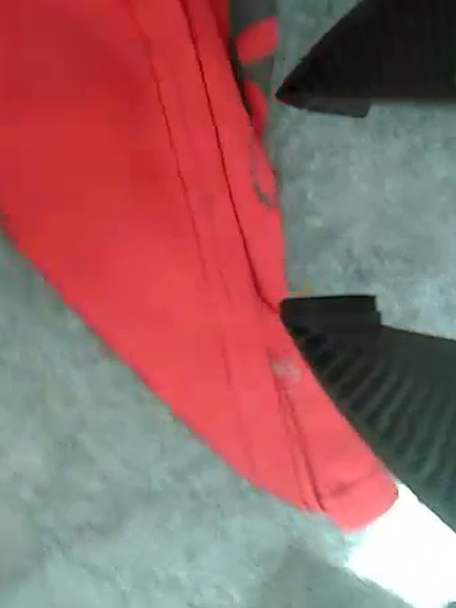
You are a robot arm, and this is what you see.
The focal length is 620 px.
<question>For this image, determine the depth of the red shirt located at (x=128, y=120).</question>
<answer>About 20.8 cm.</answer>
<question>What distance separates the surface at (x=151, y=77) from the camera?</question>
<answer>About 20.5 cm.</answer>
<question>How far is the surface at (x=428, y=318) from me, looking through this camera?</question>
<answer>About 26.3 cm.</answer>
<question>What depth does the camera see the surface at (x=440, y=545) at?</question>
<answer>About 28.5 cm.</answer>
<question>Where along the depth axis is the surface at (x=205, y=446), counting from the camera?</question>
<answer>About 26.1 cm.</answer>
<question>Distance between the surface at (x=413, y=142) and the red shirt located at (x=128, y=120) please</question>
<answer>About 11.6 cm.</answer>
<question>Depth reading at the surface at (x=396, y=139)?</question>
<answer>About 24.9 cm.</answer>
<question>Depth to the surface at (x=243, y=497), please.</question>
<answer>About 26.8 cm.</answer>
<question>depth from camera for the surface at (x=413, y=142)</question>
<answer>About 25.0 cm.</answer>
